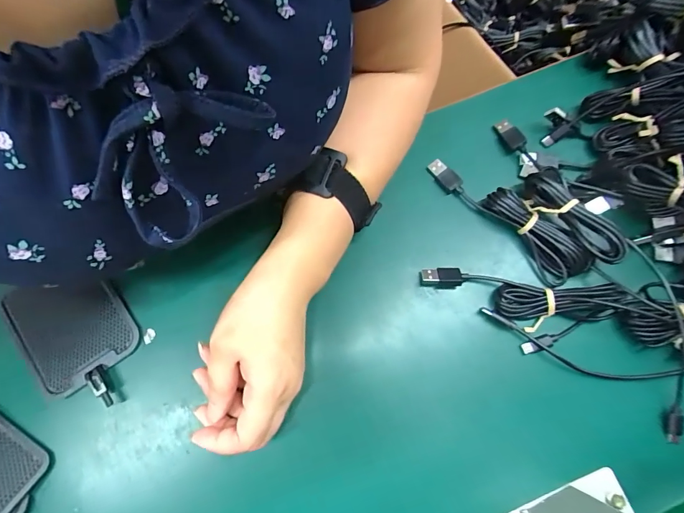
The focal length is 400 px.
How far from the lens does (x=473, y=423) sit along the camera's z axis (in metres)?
0.319

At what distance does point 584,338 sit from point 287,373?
216 mm

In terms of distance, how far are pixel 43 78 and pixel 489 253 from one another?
300 millimetres

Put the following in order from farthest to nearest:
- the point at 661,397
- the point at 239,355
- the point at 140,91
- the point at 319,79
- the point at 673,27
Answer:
1. the point at 673,27
2. the point at 661,397
3. the point at 239,355
4. the point at 319,79
5. the point at 140,91

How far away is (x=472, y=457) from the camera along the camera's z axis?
1.048 ft

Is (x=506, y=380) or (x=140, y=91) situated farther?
(x=506, y=380)

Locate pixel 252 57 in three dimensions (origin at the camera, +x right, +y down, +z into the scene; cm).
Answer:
(-4.1, -9.1, 18.3)

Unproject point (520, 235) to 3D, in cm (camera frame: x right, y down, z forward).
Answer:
(14.4, -1.7, 32.3)

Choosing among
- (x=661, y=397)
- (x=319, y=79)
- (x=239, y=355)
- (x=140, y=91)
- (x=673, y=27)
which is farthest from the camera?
(x=673, y=27)

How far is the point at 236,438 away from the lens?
0.808 feet

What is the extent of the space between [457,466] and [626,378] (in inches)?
5.60

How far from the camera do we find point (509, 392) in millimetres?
309

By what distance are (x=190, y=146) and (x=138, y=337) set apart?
0.180m

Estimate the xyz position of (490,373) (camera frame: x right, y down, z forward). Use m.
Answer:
(0.116, 0.091, 0.312)

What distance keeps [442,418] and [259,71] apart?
28.7 cm

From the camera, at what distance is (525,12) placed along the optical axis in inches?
26.79

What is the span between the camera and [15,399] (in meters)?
0.297

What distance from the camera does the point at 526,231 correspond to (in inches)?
12.46

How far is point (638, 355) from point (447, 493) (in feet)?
0.585

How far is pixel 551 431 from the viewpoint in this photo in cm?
30.1

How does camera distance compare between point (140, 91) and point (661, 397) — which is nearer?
point (140, 91)

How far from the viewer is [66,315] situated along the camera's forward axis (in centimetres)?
30.8
